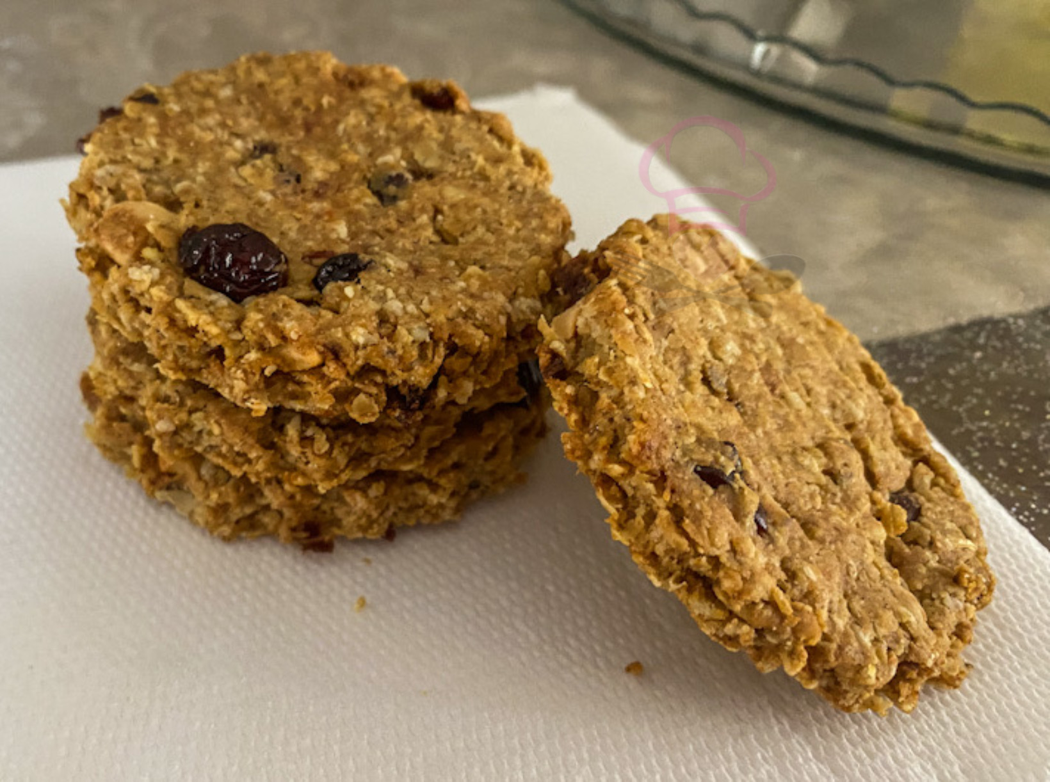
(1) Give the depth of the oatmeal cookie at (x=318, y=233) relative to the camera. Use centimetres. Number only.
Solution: 17.0
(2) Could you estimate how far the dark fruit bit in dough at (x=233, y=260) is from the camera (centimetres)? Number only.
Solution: 15.9
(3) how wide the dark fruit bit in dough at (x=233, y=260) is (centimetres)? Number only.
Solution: 0.9
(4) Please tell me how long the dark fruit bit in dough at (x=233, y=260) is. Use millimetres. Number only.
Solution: 14
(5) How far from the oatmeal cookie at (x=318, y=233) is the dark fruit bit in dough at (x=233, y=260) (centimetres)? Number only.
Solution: 1.5
